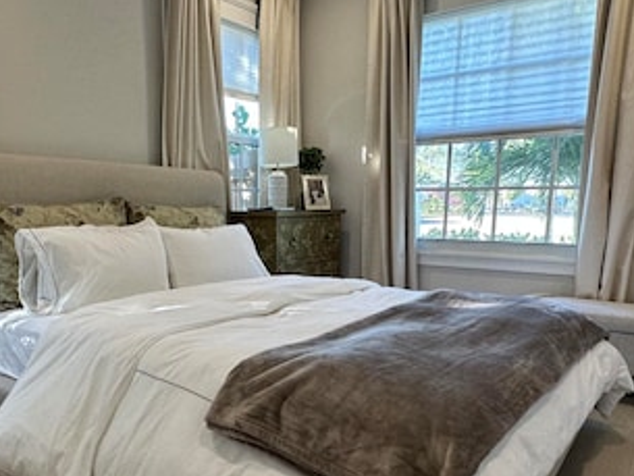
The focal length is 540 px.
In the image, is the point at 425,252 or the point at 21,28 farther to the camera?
the point at 425,252

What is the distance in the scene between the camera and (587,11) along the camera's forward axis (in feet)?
11.8

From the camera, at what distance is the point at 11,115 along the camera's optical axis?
275 cm

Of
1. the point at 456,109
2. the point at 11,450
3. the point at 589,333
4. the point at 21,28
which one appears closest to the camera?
the point at 11,450

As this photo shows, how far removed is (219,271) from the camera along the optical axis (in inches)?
108

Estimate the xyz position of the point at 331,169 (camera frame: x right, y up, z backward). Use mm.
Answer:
(94, 502, -4464)

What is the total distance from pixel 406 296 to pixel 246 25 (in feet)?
8.42

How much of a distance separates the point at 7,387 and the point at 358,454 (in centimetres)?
168

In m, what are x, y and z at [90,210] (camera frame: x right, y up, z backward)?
(-1.14, 0.12, -2.69)

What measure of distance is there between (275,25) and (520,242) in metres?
2.35

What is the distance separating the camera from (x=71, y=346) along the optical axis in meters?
1.73

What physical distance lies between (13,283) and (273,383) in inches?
63.4

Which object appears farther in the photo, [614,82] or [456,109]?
[456,109]

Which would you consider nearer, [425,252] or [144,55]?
[144,55]

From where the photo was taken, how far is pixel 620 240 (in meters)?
3.28

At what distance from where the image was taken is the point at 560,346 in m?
1.85

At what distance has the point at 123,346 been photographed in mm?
1620

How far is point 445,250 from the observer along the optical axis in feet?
13.2

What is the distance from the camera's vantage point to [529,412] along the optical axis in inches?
57.2

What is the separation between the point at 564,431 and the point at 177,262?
5.95 ft

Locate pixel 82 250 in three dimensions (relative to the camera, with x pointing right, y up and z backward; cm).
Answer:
(-101, -7, -227)

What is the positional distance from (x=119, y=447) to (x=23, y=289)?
1.12 meters

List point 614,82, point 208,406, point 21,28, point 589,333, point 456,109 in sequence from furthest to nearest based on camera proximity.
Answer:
point 456,109 → point 614,82 → point 21,28 → point 589,333 → point 208,406
